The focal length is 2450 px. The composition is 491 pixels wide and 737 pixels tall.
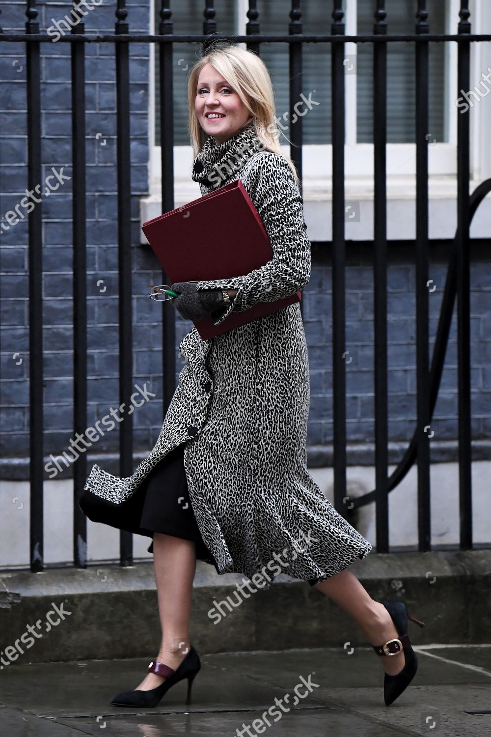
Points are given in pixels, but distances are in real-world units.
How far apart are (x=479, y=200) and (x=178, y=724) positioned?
3285 millimetres

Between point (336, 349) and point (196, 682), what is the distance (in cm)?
164

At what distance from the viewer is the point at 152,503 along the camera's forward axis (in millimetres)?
7574

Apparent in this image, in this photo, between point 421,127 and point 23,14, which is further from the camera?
point 23,14

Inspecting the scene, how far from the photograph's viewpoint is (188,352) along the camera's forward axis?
782cm

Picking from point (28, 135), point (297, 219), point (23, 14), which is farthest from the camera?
point (23, 14)

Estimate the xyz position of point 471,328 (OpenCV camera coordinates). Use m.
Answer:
(1.23, -0.22, 13.34)

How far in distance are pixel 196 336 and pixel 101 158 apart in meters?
4.62

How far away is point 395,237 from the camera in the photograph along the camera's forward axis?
1274 cm

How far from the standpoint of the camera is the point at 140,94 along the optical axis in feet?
40.7

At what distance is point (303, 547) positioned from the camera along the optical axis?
25.2 ft

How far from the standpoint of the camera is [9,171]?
1208cm

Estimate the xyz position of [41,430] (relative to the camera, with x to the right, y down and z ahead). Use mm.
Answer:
(-751, 229, 9031)

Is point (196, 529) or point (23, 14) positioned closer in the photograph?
point (196, 529)

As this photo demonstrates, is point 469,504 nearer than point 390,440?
Yes

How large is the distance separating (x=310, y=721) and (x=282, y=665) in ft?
4.90

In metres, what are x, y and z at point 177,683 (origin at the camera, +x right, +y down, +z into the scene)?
(-0.23, 1.09, 8.46)

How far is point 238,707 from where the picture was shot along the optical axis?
305 inches

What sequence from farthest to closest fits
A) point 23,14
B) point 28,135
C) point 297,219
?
point 23,14 → point 28,135 → point 297,219

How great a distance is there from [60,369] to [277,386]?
5012 millimetres

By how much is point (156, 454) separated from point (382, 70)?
94.5 inches

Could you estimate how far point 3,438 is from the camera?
12.3 meters

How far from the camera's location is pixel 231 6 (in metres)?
13.0
